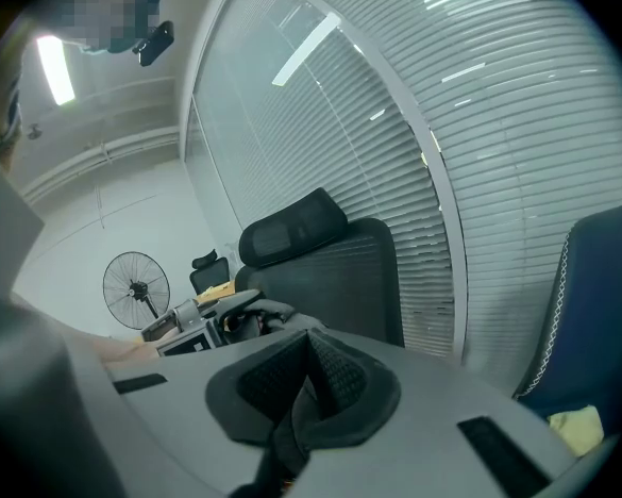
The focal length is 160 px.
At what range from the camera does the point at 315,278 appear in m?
0.45

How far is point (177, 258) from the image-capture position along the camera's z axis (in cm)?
168.4

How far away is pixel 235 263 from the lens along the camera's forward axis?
61.93 inches

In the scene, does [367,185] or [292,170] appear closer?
[367,185]

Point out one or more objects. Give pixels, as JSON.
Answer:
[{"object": "dark strap", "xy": [287, 440]}]

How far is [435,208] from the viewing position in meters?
0.32

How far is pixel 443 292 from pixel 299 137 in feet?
2.15

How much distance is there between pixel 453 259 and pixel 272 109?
751mm

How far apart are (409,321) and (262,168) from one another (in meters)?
0.86

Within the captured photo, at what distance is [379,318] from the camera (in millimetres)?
354

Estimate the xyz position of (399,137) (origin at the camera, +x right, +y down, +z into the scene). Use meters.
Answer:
(0.204, -0.257, 0.299)

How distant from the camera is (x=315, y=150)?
46.1 cm

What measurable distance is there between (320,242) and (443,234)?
12.59 inches

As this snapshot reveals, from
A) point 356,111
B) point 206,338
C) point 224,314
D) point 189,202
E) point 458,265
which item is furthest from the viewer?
point 189,202

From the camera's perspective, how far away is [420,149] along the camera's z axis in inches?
11.09

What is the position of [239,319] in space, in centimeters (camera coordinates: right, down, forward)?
(-11.5, 11.5, 23.6)

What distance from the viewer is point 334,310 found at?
1.352 feet

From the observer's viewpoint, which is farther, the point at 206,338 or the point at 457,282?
the point at 457,282
